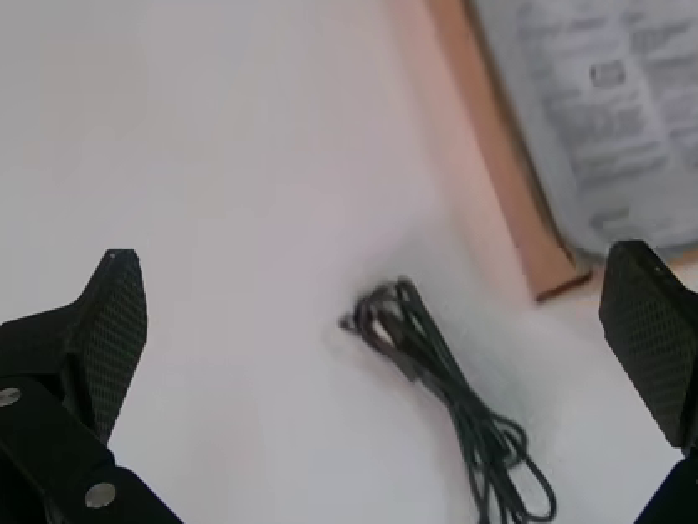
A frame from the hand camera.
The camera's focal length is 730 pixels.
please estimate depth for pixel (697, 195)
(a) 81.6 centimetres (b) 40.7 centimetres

b

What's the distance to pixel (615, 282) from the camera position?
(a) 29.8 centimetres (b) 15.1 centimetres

b

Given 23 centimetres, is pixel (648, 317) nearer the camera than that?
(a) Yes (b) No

a

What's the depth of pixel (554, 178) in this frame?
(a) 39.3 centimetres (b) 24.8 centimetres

a

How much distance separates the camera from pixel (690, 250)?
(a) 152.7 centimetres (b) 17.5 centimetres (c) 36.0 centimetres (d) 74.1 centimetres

c

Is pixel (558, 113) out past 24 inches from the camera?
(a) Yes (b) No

b

